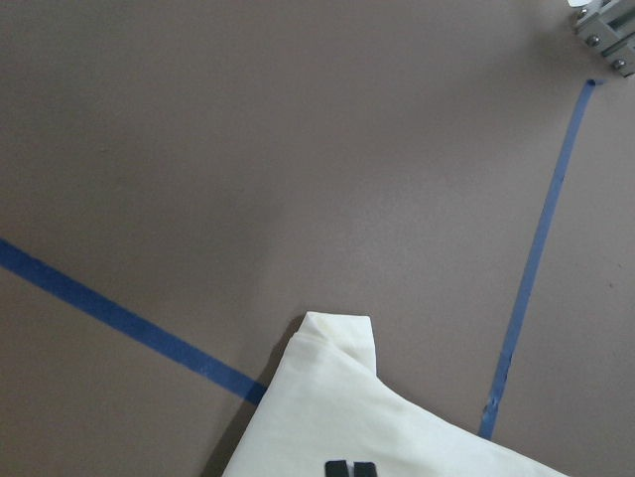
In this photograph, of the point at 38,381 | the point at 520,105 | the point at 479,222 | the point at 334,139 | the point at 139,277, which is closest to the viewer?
the point at 38,381

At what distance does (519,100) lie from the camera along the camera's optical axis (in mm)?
356

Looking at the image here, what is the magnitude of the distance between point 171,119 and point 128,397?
0.142 meters

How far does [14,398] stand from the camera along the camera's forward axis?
0.195 m

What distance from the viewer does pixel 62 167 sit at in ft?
0.734

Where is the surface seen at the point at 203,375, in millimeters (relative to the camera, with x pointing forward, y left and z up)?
(226, 56, -65)

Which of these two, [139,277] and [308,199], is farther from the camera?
[308,199]

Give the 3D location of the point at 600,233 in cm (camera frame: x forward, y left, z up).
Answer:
(35.6, -21.9, 0.6)

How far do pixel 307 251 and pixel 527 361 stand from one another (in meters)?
0.166

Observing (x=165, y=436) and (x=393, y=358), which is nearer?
(x=165, y=436)

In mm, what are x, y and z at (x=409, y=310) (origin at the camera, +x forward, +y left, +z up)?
(277, -55, -42)

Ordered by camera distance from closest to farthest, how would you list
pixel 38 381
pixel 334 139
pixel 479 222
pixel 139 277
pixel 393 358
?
pixel 38 381 → pixel 139 277 → pixel 393 358 → pixel 334 139 → pixel 479 222

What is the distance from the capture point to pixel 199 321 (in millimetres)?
231

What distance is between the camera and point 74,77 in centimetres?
23.6

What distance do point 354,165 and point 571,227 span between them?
0.180 meters

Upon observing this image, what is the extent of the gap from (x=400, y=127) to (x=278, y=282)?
13.6 cm

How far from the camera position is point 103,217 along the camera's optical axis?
0.741ft

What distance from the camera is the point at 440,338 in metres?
0.281

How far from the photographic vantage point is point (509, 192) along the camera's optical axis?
330mm

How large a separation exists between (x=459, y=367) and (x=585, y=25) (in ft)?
1.024

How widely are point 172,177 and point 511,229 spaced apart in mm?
228

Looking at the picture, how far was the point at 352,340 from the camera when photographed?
255 millimetres

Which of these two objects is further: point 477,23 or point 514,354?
point 477,23
